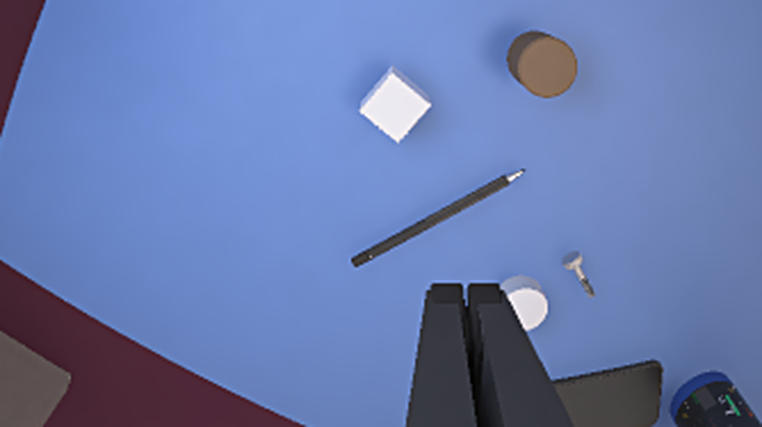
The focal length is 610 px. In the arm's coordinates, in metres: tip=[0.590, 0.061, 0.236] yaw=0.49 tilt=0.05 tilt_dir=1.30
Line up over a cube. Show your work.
Cube: pixel (395, 103)
Spot straight below the gripper: (419, 82)
Offset right in the image ≈ -0.015 m
Offset up in the image ≈ -0.008 m
Image right, in the arm's axes = (cos(yaw), sin(yaw)) = (cos(0.49), sin(0.49)) = (0.882, 0.471)
Image up, in the arm's axes = (-sin(yaw), cos(yaw)) = (-0.471, 0.882)
Move = offset right * image right + offset up * image up = -0.015 * (0.882, 0.471) + (-0.008) * (-0.471, 0.882) = (-0.009, -0.014) m
Goal = tip + move = (0.590, 0.061) + (-0.009, -0.014) = (0.581, 0.047) m
Distance to move = sqrt((-0.009)^2 + (-0.014)^2) = 0.017 m
Already lined up (within 0.02 m)? 0.017 < 0.02, so yes
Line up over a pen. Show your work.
Pen: pixel (434, 218)
Spot straight below the gripper: (419, 82)
Offset right in the image ≈ 0.011 m
Offset up in the image ≈ -0.092 m
Image right, in the arm's axes = (cos(yaw), sin(yaw)) = (cos(0.49), sin(0.49)) = (0.882, 0.471)
Image up, in the arm's axes = (-sin(yaw), cos(yaw)) = (-0.471, 0.882)
Move = offset right * image right + offset up * image up = 0.011 * (0.882, 0.471) + (-0.092) * (-0.471, 0.882) = (0.053, -0.076) m
Goal = tip + move = (0.590, 0.061) + (0.053, -0.076) = (0.643, -0.015) m
Distance to move = sqrt(0.053^2 + (-0.076)^2) = 0.093 m
Already lined up (within 0.02 m)? 0.093 >= 0.02, so no
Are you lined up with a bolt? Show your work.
Bolt: pixel (576, 268)
Spot straight below the gripper: (419, 82)
Offset right in the image ≈ 0.114 m
Offset up in the image ≈ -0.130 m
Image right, in the arm's axes = (cos(yaw), sin(yaw)) = (cos(0.49), sin(0.49)) = (0.882, 0.471)
Image up, in the arm's axes = (-sin(yaw), cos(yaw)) = (-0.471, 0.882)
Move = offset right * image right + offset up * image up = 0.114 * (0.882, 0.471) + (-0.130) * (-0.471, 0.882) = (0.162, -0.061) m
Goal = tip + move = (0.590, 0.061) + (0.162, -0.061) = (0.752, 0.000) m
Distance to move = sqrt(0.162^2 + (-0.061)^2) = 0.173 m
Lined up (within 0.02 m)? 0.173 >= 0.02, so no
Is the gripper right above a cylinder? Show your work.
Cylinder: pixel (541, 65)
Spot straight below the gripper: (419, 82)
Offset right in the image ≈ 0.070 m
Offset up in the image ≈ 0.019 m
Image right, in the arm's axes = (cos(yaw), sin(yaw)) = (cos(0.49), sin(0.49)) = (0.882, 0.471)
Image up, in the arm's axes = (-sin(yaw), cos(yaw)) = (-0.471, 0.882)
Move = offset right * image right + offset up * image up = 0.070 * (0.882, 0.471) + 0.019 * (-0.471, 0.882) = (0.053, 0.050) m
Goal = tip + move = (0.590, 0.061) + (0.053, 0.050) = (0.643, 0.111) m
Distance to move = sqrt(0.053^2 + 0.050^2) = 0.073 m
Lined up (within 0.02 m)? 0.073 >= 0.02, so no
